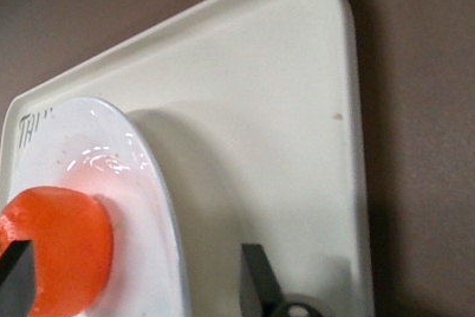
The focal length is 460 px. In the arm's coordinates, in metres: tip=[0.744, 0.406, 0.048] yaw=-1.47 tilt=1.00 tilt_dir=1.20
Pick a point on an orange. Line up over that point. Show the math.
Orange: at (65, 222)
Where the gripper would land: (178, 259)
Offset right in the picture ≈ -0.090 m
Offset up in the picture ≈ 0.015 m
Picture right, in the arm's axes = (cos(yaw), sin(yaw)) = (cos(-1.47), sin(-1.47)) = (0.101, -0.995)
Picture up, in the arm's axes = (-sin(yaw), cos(yaw)) = (0.995, 0.101)
Move = offset right · picture right + offset up · picture up = -0.090 · (0.101, -0.995) + 0.015 · (0.995, 0.101) = (0.006, 0.091) m
Target = tip + move = (0.744, 0.406) + (0.006, 0.091) = (0.750, 0.497) m
Length of the move = √(0.006² + 0.091²) = 0.091 m
Lined up before moving (within 0.02 m)? 0.091 ≥ 0.02, so no
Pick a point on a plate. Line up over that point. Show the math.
Plate: at (80, 146)
Where the gripper would land: (178, 259)
Offset right in the picture ≈ -0.109 m
Offset up in the picture ≈ 0.060 m
Picture right, in the arm's axes = (cos(yaw), sin(yaw)) = (cos(-1.47), sin(-1.47)) = (0.101, -0.995)
Picture up, in the arm's axes = (-sin(yaw), cos(yaw)) = (0.995, 0.101)
Move = offset right · picture right + offset up · picture up = -0.109 · (0.101, -0.995) + 0.060 · (0.995, 0.101) = (0.049, 0.115) m
Target = tip + move = (0.744, 0.406) + (0.049, 0.115) = (0.793, 0.521) m
Length of the move = √(0.049² + 0.115²) = 0.125 m
Lined up before moving (within 0.02 m)? 0.125 ≥ 0.02, so no
